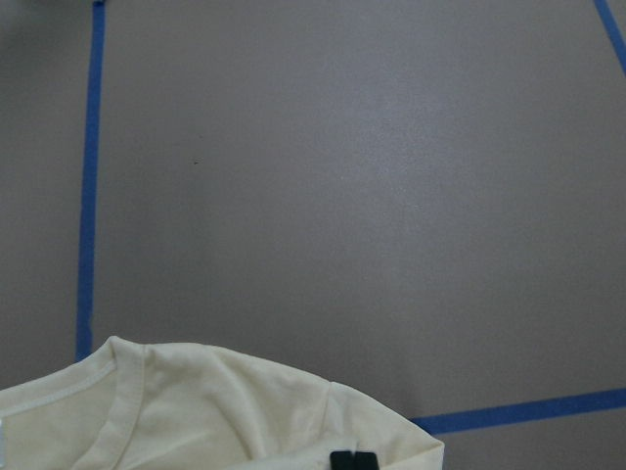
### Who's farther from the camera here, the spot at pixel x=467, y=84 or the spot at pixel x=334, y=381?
spot at pixel x=467, y=84

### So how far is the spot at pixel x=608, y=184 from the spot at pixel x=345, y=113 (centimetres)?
18.6

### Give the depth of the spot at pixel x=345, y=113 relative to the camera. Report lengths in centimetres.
32.9

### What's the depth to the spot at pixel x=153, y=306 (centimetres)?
28.3

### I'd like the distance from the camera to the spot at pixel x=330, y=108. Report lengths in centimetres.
33.0

